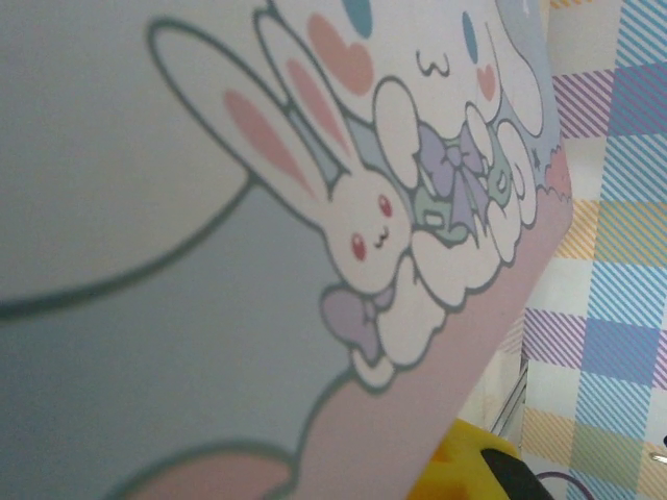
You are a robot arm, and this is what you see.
est. distance point 627,369 to point 644,393 (cm): 3.9
estimated depth of point 572,236 (cm): 60.4
point 572,266 depth estimate (cm): 61.0
spatial distance point 572,236 to point 621,364 (cm): 19.9
distance point 572,266 to point 626,202 (cm): 11.3
camera-to-point 644,393 distance (cm): 58.5
sensor-to-point 621,364 distance (cm): 59.5
